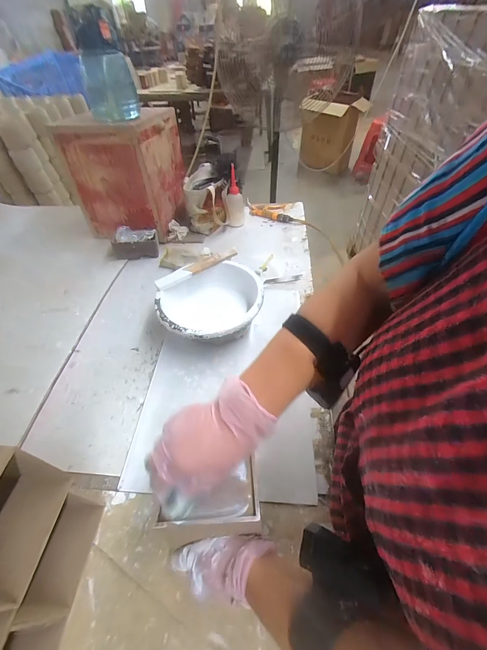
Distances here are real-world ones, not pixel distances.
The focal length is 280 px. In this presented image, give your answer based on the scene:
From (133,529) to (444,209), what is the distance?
0.502m

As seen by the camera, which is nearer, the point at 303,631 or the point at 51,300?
the point at 303,631

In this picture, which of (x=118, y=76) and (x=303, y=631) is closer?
(x=303, y=631)

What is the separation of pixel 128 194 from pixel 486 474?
862 mm

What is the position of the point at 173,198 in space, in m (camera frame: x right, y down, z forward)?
(-0.225, -0.405, 0.888)

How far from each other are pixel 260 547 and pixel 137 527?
0.189m

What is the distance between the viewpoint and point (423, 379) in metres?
0.162

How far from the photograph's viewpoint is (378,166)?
4.542 ft

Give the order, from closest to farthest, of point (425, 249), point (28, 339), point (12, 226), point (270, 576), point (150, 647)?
point (425, 249), point (270, 576), point (150, 647), point (28, 339), point (12, 226)

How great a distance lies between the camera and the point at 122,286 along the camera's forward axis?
2.340 feet

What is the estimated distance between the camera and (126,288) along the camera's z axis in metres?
0.716

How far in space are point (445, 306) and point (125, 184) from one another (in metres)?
0.796

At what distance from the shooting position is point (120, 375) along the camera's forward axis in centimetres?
55.6

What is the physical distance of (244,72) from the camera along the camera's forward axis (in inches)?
87.00

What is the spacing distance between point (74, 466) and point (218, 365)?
0.935 feet

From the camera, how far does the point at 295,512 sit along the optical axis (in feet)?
1.279

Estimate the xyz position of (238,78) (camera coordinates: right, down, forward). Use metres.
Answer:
(-0.039, -1.984, 2.235)

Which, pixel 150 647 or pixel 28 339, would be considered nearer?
pixel 150 647

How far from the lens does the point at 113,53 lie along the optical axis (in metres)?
0.627

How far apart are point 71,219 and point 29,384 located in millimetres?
704

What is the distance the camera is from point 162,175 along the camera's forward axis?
2.564ft

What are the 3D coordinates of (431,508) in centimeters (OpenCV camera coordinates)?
(9.2, 9.0, 13.6)

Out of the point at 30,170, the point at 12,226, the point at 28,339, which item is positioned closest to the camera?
the point at 28,339
